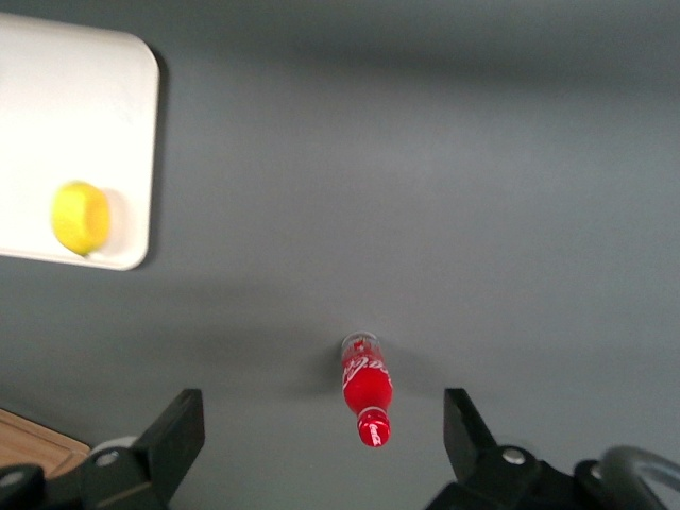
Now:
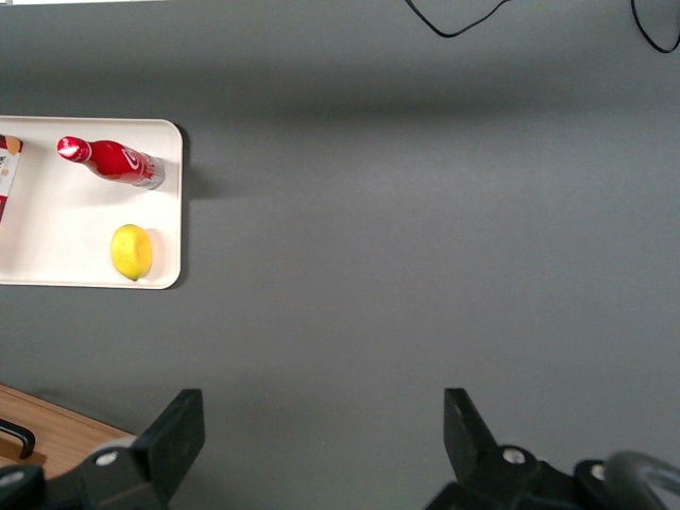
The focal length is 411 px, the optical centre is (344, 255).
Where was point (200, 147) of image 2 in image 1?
[183, 83]
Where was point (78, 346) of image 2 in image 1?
[6, 330]
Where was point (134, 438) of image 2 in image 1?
[78, 446]
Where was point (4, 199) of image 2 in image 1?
out of view
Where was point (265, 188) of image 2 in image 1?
[267, 150]
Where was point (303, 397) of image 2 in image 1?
[292, 413]
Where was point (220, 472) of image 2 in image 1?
[184, 489]
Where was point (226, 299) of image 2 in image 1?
[205, 288]
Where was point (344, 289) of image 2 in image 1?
[356, 290]
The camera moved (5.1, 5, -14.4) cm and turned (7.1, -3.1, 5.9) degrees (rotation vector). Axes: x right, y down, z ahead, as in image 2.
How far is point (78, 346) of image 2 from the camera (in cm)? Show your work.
Same point in image 1: (6, 330)
Lens distortion: small
Without the rotation = (6, 330) rotated by (-7.1, 3.1, -5.9) degrees = (43, 413)
Parallax in y = 413 − 346 = 67 px
Pixels from centre = 413 − 255 = 158 px
Depth = (focal length × move down − pixels from centre × move ahead) ÷ parallax = (411 × 5 − 158 × (-14.4)) ÷ 67 = (2055 − (-2275.2)) ÷ 67 = 4330.2 ÷ 67 = 64.6 cm
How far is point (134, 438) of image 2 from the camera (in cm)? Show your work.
Same point in image 1: (78, 446)
Lens distortion: small
Without the rotation = (78, 446) rotated by (-7.1, 3.1, -5.9) degrees = (115, 531)
Parallax in y = 531 − 438 = 93 px
Pixels from centre = 531 − 255 = 276 px
Depth = (focal length × move down − pixels from centre × move ahead) ÷ parallax = (411 × 5 − 276 × (-14.4)) ÷ 93 = (2055 − (-3974.4)) ÷ 93 = 6029.4 ÷ 93 = 64.8 cm
